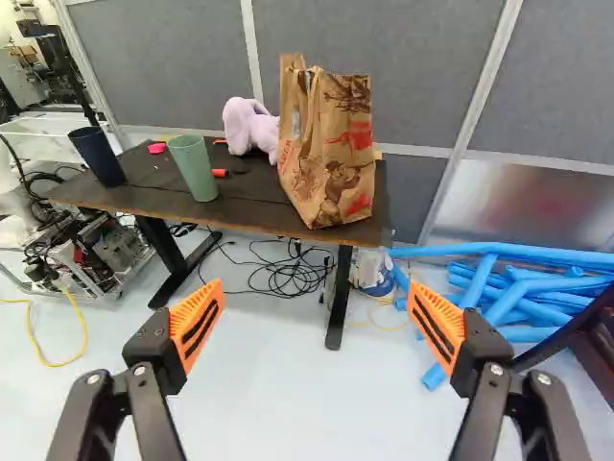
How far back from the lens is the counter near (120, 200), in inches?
26.7 inches

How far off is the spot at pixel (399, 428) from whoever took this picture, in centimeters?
77.1 centimeters

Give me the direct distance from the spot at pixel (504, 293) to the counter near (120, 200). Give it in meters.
1.488 meters

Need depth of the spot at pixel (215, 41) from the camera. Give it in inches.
33.3 inches

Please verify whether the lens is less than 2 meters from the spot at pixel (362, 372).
Yes

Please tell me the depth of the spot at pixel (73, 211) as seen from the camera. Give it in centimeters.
97.3 centimeters

